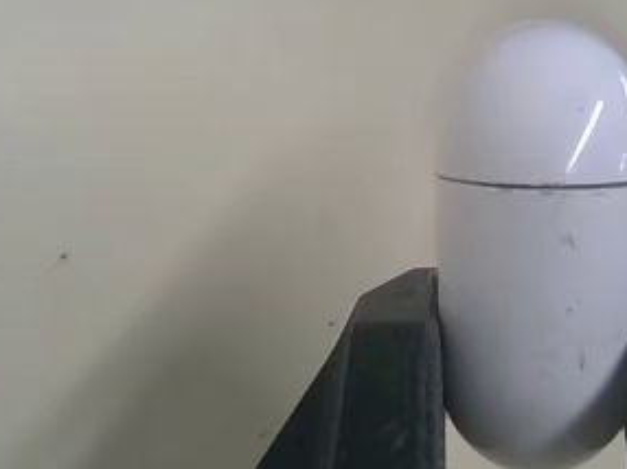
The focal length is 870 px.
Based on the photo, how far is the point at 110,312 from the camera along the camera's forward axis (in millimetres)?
156

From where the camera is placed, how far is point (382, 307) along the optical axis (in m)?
0.083

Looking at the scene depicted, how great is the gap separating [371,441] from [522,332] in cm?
1.8

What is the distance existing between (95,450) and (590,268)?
9.3cm

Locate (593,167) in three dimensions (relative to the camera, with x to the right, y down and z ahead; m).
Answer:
(0.024, -0.006, 0.072)

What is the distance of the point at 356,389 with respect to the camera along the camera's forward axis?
72 millimetres

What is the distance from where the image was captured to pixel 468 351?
3.12 inches

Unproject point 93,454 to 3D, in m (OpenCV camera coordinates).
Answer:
(-0.033, 0.034, 0.139)

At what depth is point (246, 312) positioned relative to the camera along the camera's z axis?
0.545 feet

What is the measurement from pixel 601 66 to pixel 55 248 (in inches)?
4.36

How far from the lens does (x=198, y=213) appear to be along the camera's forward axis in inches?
6.99

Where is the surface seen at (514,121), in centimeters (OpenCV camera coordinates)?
(1.7, -1.0, 7.4)

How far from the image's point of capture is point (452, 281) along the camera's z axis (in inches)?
3.17

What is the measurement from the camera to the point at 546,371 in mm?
75

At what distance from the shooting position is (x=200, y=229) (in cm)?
17.5
